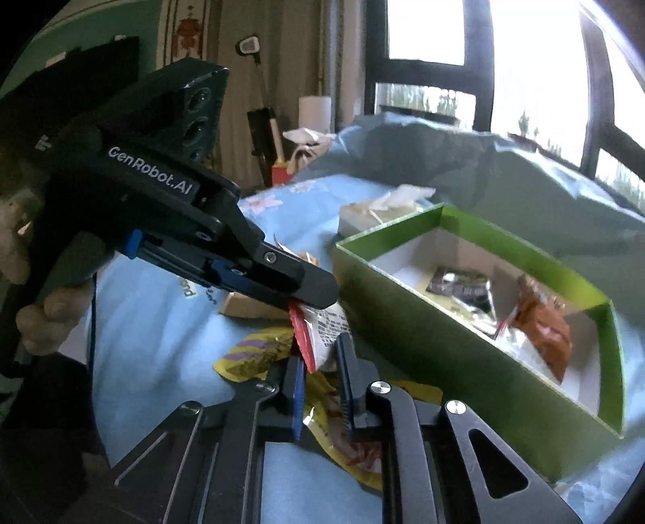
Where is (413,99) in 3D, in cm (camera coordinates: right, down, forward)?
(50.4, -95.6, 102.9)

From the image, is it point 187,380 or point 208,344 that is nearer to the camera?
point 187,380

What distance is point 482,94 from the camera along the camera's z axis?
2.409ft

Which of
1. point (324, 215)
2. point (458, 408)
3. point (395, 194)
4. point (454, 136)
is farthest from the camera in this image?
point (454, 136)

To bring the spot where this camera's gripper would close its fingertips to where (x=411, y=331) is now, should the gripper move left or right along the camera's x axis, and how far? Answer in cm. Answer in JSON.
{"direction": "right", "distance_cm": 6.0}

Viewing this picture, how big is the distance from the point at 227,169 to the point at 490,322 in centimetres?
236.1

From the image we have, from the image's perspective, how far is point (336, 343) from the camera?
0.359ft

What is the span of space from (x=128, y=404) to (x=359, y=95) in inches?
60.46

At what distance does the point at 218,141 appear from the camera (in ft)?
6.430

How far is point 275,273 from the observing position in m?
0.103

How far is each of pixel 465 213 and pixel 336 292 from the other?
0.801 feet

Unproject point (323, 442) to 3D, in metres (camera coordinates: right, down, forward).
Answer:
(0.002, 0.100, 0.125)

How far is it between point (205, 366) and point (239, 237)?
12.8cm

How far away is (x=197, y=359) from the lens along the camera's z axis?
16.9cm

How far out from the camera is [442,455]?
52 mm

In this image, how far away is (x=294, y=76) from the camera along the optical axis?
1104mm

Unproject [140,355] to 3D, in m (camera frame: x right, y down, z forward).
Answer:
(-0.153, 0.068, 0.164)

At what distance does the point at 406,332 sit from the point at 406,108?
139.7cm

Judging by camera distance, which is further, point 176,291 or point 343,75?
point 343,75

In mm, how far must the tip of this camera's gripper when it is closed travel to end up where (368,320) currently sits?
68

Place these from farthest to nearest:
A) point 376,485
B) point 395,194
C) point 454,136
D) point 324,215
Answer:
point 454,136
point 324,215
point 395,194
point 376,485

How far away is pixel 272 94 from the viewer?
1282mm

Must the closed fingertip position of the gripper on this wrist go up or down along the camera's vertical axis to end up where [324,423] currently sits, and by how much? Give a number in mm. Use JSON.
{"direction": "down", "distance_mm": 54}

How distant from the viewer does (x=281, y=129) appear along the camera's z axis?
53.87 inches

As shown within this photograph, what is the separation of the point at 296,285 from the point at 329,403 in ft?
0.286

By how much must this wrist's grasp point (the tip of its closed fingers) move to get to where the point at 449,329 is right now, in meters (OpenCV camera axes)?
(0.074, -0.005, 0.001)

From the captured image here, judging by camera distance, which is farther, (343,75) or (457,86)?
(343,75)
